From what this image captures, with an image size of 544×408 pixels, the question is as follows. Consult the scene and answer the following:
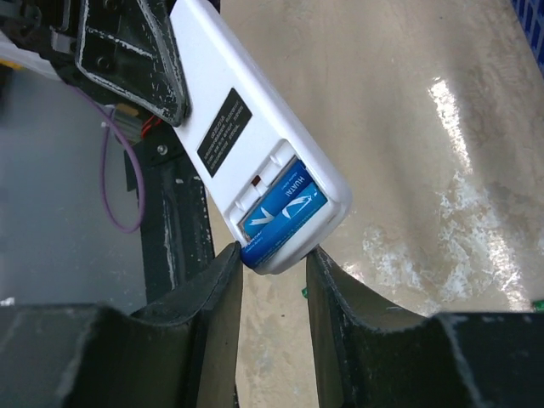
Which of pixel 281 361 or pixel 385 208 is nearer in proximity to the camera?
pixel 385 208

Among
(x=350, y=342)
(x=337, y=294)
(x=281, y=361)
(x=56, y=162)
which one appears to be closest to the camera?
(x=350, y=342)

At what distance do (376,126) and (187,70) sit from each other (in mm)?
225

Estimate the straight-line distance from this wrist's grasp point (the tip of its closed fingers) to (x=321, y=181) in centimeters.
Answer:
4.9

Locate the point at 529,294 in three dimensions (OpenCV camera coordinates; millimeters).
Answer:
(194, 66, 254)

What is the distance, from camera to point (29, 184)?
597 mm

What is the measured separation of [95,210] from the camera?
0.50 meters

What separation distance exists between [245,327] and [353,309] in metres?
0.31

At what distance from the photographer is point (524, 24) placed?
0.858 feet

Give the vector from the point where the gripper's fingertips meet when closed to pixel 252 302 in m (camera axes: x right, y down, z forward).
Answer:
(-0.027, 0.083, 0.215)

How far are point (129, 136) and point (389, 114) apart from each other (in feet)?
1.18

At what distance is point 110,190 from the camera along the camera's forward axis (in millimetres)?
492

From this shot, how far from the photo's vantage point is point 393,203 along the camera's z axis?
31.1cm

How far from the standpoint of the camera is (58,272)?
1.715 feet

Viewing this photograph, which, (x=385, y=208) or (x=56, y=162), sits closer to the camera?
(x=385, y=208)

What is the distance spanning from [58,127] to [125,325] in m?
0.67

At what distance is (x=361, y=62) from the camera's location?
34.6 centimetres

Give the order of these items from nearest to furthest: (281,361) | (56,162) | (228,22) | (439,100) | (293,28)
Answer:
(439,100) → (281,361) → (293,28) → (228,22) → (56,162)

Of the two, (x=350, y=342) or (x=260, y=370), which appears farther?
(x=260, y=370)

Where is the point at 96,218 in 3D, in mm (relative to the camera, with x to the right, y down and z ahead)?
(-273, 13, 498)

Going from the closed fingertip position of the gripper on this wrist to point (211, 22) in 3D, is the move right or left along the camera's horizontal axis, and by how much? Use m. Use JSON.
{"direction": "left", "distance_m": 0.028}

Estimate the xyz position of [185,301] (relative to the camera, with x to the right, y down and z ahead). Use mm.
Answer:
(-23, 23, 82)

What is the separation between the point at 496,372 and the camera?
0.03 meters

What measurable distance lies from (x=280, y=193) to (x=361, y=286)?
0.149 feet

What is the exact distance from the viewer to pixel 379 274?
308mm

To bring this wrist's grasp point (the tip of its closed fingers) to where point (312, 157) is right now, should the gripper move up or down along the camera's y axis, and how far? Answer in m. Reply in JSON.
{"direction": "up", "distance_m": 0.036}

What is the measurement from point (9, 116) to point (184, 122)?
0.73m
